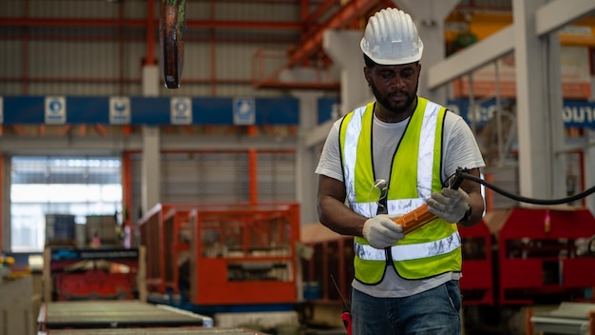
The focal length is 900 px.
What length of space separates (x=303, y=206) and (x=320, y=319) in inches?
331

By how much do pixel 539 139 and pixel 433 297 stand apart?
31.1 ft

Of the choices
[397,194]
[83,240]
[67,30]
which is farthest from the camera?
[67,30]

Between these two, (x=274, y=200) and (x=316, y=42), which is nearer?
(x=316, y=42)

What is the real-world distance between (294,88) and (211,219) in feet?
35.5

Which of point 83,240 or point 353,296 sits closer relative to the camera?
point 353,296

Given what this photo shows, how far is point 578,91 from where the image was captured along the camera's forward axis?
2580cm

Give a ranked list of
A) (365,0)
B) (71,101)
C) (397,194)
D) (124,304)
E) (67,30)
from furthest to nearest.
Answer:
(67,30) > (71,101) > (365,0) > (124,304) > (397,194)

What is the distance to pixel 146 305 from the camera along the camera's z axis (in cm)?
904

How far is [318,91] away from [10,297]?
15695 mm

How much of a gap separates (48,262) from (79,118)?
990 centimetres

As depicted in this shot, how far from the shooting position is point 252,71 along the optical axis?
30.2 meters

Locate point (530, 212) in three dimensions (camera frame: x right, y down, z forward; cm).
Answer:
(288, 56, 1112)

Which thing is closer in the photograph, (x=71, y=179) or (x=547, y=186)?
(x=547, y=186)

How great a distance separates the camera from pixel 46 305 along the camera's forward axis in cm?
896

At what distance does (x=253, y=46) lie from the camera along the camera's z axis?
30234 millimetres

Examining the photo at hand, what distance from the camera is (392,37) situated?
10.3 ft

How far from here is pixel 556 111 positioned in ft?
39.8

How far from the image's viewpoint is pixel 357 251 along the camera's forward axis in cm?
319

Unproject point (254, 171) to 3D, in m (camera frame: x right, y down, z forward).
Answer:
(-1.28, 0.13, 26.64)

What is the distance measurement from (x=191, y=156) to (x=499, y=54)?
1819 cm

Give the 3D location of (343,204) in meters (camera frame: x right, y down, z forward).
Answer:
(0.16, 0.13, 3.21)

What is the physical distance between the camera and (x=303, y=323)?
1648 centimetres
